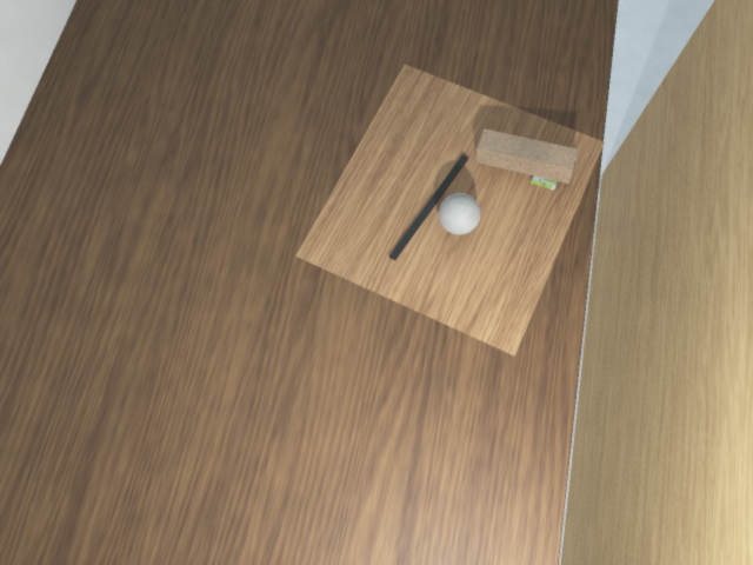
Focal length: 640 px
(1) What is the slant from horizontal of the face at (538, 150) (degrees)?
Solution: 8 degrees
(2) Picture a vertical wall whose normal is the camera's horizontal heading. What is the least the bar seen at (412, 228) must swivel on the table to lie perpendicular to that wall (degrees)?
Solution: 37 degrees
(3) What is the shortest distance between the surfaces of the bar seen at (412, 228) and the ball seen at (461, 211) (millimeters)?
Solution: 22 mm
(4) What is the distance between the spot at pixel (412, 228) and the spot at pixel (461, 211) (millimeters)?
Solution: 95 mm
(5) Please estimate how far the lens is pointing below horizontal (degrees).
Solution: 70 degrees
